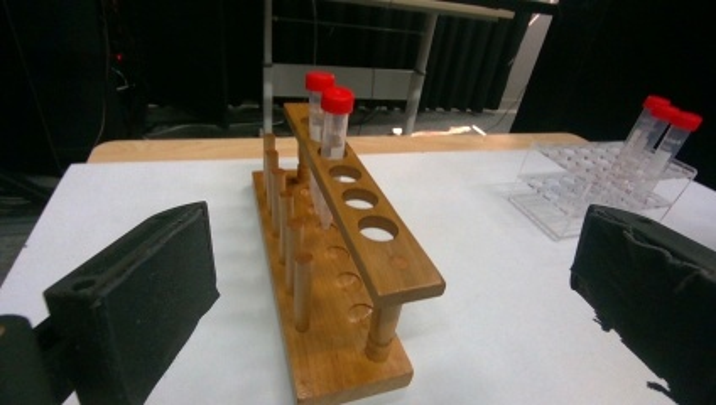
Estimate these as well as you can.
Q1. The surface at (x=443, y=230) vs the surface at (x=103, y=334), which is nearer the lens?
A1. Pretty sure it's the surface at (x=103, y=334).

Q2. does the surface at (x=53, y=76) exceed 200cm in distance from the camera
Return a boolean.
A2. false

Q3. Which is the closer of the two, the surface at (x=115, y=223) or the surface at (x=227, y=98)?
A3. It's the surface at (x=115, y=223).

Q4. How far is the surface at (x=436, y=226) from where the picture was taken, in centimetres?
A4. It's roughly 35.8cm from the lens.

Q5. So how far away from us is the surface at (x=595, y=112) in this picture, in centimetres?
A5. Approximately 136.7cm.

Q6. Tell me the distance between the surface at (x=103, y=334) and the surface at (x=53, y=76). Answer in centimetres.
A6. Approximately 142.2cm.

